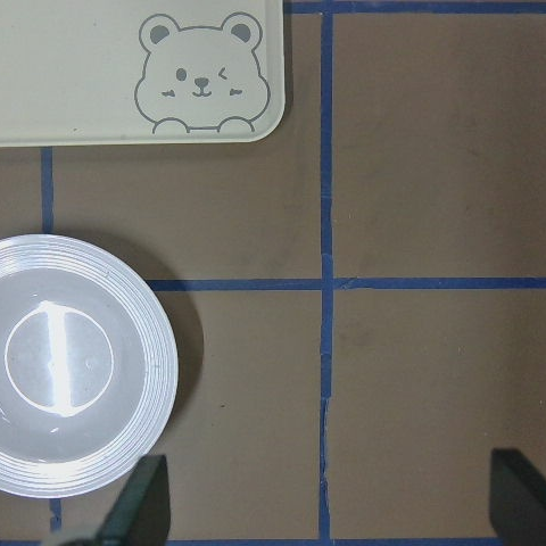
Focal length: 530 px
I need the approach-axis distance from the fingertips to the plate at 50,357. Use m.

~0.305 meters

how far left or right do the fingers have to go to be in line with the plate at 50,357
Use m.

left by 0.222 meters

